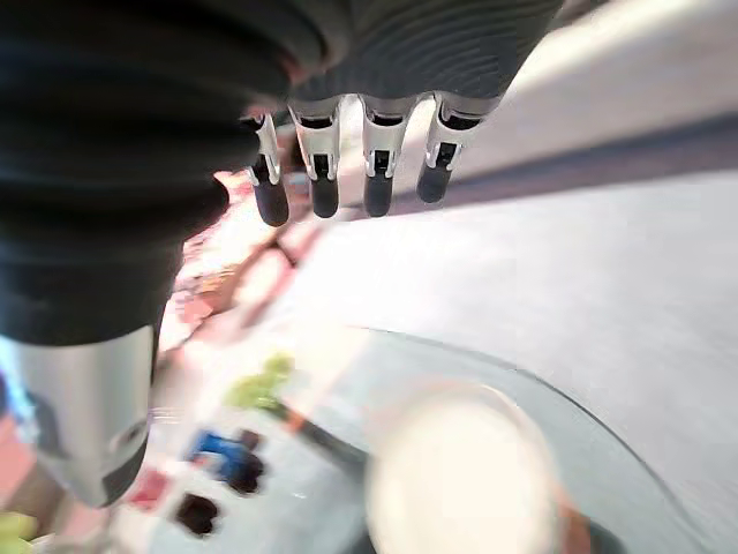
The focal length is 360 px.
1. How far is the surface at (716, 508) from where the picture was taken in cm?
48.8 centimetres
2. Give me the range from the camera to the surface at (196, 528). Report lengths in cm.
59.3 centimetres
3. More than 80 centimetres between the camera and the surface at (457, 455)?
no
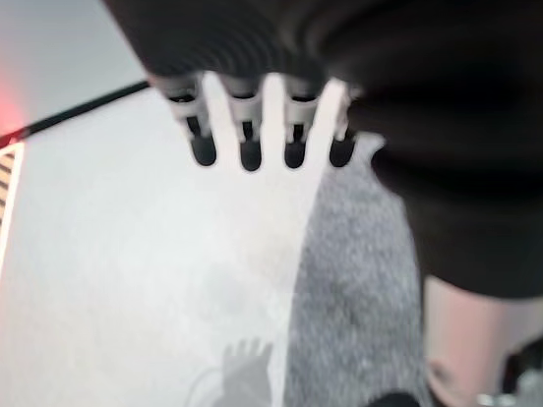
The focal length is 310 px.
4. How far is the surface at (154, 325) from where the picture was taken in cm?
62.1 centimetres
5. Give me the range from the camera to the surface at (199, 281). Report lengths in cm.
66.3 centimetres
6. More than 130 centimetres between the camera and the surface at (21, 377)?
no
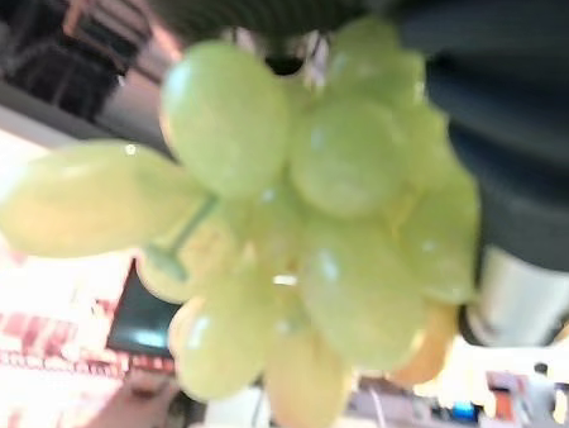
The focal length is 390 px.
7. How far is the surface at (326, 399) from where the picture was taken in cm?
11.2 centimetres
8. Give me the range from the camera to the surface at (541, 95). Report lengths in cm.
3.9 centimetres
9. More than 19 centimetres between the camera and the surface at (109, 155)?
no
